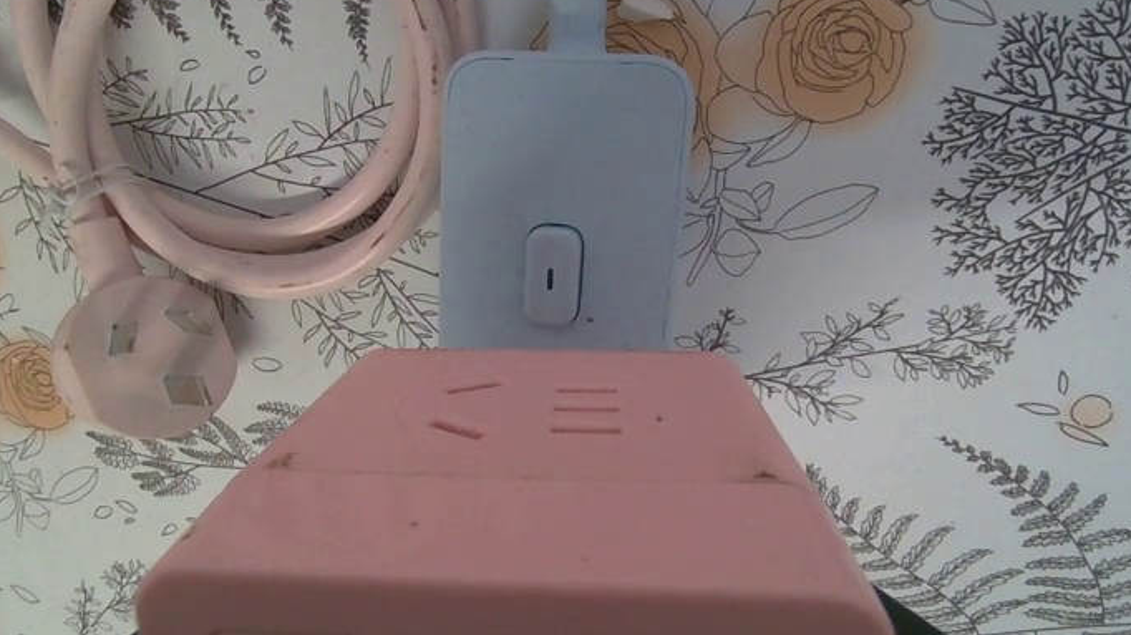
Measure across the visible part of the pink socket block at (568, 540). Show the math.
Actual span ~ 5.5 cm
Endpoints: (179, 540), (843, 540)
Span in pixels = 843 - 179 = 664 px
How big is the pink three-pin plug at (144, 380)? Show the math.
Actual span ~ 3.5 cm
Endpoints: (144, 276), (144, 438)
Span in pixels = 438 - 276 = 162 px
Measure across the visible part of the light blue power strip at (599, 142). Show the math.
Actual span ~ 4.2 cm
Endpoints: (446, 139), (691, 145)
Span in pixels = sqrt((691 - 446)**2 + (145 - 139)**2) = 245 px
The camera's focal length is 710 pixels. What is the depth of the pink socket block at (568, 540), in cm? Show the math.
Depth = focal length * actual span / span in pixels = 710 * 5.5 / 664 = 5.9 cm
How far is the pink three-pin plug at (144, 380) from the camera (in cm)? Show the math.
Depth = focal length * actual span / span in pixels = 710 * 3.5 / 162 = 15.3 cm
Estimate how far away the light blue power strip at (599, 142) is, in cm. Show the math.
Depth = focal length * actual span / span in pixels = 710 * 4.2 / 245 = 12.2 cm
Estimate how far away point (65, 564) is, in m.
0.212
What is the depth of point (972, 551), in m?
0.157
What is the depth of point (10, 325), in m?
0.191
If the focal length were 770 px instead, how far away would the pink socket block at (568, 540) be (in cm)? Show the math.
Depth = focal length * actual span / span in pixels = 770 * 5.5 / 664 = 6.4 cm
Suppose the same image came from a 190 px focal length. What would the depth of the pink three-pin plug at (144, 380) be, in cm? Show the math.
Depth = focal length * actual span / span in pixels = 190 * 3.5 / 162 = 4.1 cm
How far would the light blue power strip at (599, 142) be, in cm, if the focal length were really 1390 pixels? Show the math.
Depth = focal length * actual span / span in pixels = 1390 * 4.2 / 245 = 23.8 cm
